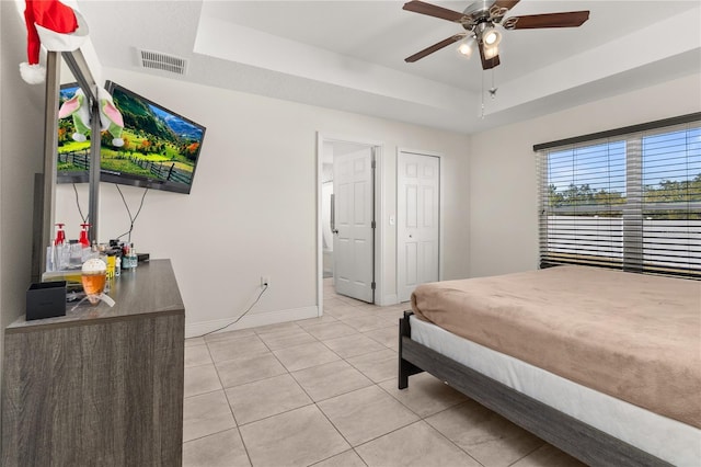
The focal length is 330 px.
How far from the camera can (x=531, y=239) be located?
427cm

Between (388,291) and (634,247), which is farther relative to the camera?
(388,291)

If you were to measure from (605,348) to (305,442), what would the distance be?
1423 millimetres

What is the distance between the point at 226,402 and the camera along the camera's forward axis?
204 centimetres

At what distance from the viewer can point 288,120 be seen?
363cm

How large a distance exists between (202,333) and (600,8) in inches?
173

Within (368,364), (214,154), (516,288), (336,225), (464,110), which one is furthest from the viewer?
(336,225)

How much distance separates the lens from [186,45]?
2.54 meters

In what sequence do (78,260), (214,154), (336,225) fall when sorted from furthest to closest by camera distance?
(336,225) > (214,154) > (78,260)

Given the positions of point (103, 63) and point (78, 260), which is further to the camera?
point (103, 63)

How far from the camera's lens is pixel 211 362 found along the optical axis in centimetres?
262

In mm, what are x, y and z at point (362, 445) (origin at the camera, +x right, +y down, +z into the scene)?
(57, 1058, 1645)

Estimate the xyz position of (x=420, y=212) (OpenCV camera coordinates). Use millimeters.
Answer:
(997, -306, 4719)

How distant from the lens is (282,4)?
2531mm

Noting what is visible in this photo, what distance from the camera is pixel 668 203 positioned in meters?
3.12

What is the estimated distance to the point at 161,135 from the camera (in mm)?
2809

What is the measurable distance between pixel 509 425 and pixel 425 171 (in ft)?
11.6

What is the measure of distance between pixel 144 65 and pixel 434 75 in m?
2.86

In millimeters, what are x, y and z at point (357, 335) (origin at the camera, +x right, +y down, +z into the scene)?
(70, 1001, 3219)

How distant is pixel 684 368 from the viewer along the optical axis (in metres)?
1.08

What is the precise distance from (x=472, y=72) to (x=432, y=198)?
5.74 ft

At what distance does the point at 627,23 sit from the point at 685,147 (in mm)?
1260

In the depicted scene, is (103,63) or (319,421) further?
(103,63)
